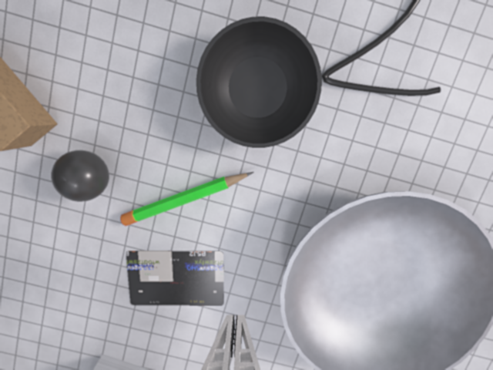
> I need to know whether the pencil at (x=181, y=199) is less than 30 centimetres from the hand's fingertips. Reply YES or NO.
YES
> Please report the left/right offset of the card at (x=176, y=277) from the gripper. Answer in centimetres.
6.0 centimetres to the left to line up with the card at (x=176, y=277).
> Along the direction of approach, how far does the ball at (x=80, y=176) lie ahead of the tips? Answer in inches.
3.0 inches forward.
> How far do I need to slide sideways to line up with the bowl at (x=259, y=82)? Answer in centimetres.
Around 1.3 centimetres to the right.
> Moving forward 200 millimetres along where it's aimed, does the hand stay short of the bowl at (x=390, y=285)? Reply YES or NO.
NO
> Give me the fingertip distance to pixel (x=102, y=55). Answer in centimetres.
Approximately 21.4 centimetres.
